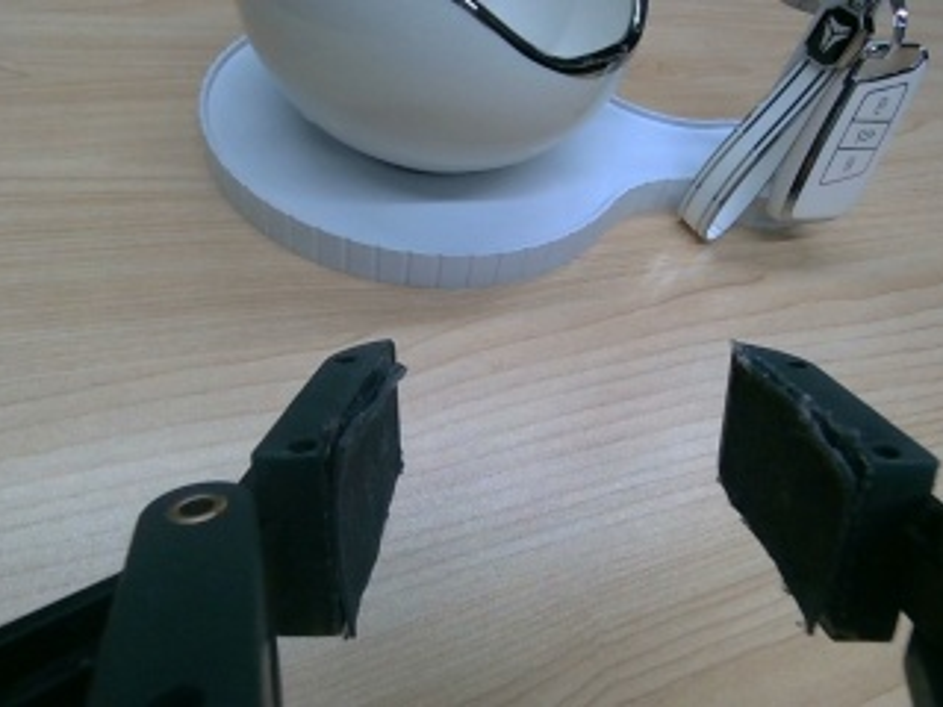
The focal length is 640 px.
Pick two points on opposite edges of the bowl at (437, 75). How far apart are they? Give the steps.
Real span ≈ 10.3 cm
Opposite edges: (281, 86), (611, 86)
Span in pixels = 611 - 281 = 330 px
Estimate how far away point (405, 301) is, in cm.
21.2
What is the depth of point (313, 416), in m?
0.08
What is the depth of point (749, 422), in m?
0.09
